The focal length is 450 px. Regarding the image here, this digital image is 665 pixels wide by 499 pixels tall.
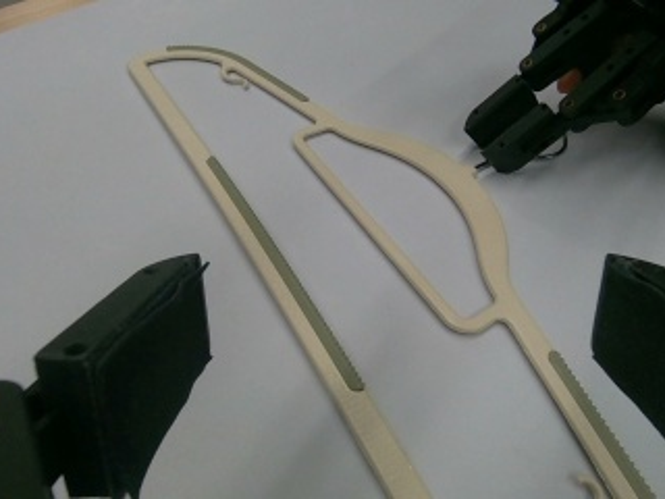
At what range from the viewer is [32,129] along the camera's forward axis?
0.865ft

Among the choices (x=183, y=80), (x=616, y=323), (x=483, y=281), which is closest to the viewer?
(x=616, y=323)

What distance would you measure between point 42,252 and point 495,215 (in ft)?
0.699

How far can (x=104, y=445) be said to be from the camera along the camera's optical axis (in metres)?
0.064

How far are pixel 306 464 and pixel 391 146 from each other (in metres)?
0.173

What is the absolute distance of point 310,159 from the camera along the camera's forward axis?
0.815 ft

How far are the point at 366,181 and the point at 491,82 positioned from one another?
13.8 cm

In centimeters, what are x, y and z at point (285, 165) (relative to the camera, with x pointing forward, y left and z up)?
(24.6, 2.5, 4.6)

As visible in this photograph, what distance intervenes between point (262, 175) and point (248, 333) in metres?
0.094

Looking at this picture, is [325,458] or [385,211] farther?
[385,211]

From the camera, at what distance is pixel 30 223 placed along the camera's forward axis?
217mm

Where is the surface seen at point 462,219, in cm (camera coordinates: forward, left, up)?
(22.2, -6.5, 1.5)

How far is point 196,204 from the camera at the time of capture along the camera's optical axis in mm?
226

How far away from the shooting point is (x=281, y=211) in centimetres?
22.4

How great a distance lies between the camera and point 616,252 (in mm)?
208

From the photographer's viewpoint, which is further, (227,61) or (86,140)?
(227,61)

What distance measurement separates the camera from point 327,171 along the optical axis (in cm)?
24.2

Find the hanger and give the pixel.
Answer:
[479,208]
